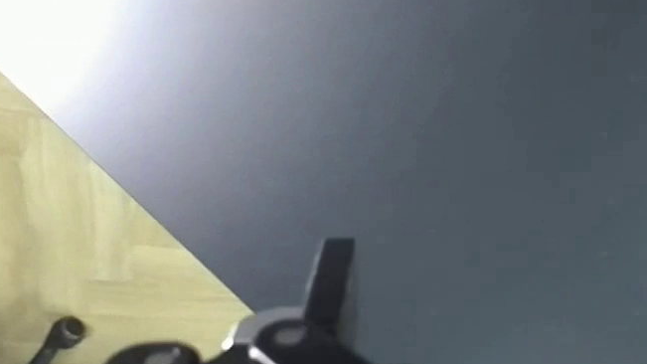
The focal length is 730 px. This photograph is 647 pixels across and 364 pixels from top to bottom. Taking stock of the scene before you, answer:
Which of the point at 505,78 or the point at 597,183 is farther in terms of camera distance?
the point at 597,183

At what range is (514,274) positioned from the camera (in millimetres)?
567

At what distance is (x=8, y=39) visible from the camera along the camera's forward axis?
1.526 ft

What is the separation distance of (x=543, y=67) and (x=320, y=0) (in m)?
0.153

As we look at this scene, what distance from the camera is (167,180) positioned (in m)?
0.518

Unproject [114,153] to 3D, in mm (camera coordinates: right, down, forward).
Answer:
(-137, -19, 508)

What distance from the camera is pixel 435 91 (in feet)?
1.581

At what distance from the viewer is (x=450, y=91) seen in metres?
0.482

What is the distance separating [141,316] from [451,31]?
132.0 centimetres

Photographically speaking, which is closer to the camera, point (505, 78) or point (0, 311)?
point (505, 78)

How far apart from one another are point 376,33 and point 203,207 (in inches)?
6.93

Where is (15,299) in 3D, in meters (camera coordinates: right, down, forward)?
(-0.633, 0.245, 1.617)

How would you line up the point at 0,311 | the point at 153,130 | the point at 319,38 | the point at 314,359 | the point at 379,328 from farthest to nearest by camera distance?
the point at 0,311
the point at 379,328
the point at 153,130
the point at 319,38
the point at 314,359

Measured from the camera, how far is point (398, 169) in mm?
514

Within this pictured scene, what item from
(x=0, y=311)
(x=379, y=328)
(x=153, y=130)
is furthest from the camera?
(x=0, y=311)

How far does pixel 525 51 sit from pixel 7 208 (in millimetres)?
1272

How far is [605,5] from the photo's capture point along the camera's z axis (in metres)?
0.450

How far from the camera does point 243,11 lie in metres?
0.454

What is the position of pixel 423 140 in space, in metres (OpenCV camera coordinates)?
(0.070, -0.029, 0.502)

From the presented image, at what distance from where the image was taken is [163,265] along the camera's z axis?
5.108 feet

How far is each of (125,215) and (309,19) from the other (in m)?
1.119

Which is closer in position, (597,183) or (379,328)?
(597,183)

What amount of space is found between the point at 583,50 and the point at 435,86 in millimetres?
101
